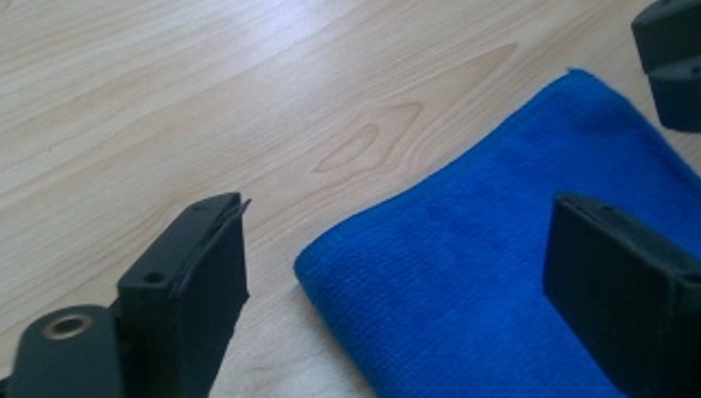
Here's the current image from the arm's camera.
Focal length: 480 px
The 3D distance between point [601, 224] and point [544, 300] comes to 9 cm.
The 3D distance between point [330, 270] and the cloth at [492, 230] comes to 6 cm.
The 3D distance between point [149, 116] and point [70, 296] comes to 8 cm.
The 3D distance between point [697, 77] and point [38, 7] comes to 28 cm.
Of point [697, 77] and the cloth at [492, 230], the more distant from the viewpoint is the cloth at [492, 230].
